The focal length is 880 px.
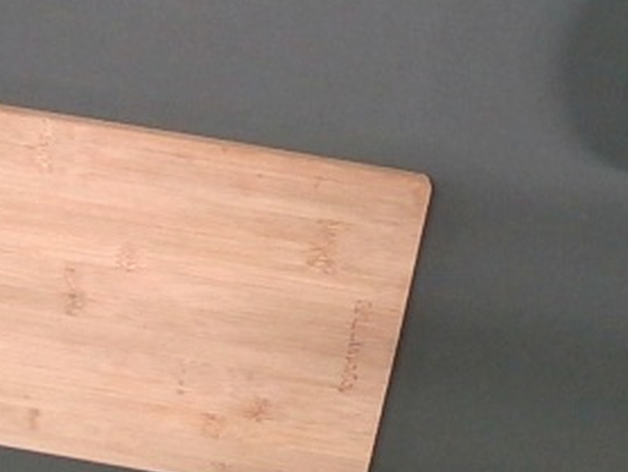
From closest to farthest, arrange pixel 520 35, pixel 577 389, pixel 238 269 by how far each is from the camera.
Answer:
pixel 520 35, pixel 238 269, pixel 577 389

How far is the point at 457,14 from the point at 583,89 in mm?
90

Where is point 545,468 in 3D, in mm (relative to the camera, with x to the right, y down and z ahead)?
(160, 161, 621)

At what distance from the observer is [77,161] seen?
53.5 centimetres

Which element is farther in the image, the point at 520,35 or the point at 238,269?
the point at 238,269

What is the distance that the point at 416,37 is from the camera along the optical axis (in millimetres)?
523

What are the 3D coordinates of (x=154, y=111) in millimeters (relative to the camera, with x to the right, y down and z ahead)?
(-99, -77, 537)

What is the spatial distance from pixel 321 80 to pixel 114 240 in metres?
0.165

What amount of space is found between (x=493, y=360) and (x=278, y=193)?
0.186 m

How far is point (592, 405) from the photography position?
1.984 ft

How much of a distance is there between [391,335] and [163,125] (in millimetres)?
199

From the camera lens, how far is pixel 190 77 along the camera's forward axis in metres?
0.530

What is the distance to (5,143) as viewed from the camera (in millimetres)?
531

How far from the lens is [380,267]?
21.97 inches

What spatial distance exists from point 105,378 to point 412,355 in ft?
0.679

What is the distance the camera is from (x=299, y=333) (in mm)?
574

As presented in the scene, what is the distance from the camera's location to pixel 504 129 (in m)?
0.542

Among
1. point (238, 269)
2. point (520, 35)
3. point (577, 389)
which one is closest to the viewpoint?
point (520, 35)

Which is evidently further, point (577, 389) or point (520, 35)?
point (577, 389)

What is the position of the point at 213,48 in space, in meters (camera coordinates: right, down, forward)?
(-0.061, -0.113, 0.524)

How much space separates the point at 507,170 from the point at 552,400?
0.166m

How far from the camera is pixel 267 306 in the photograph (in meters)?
0.567
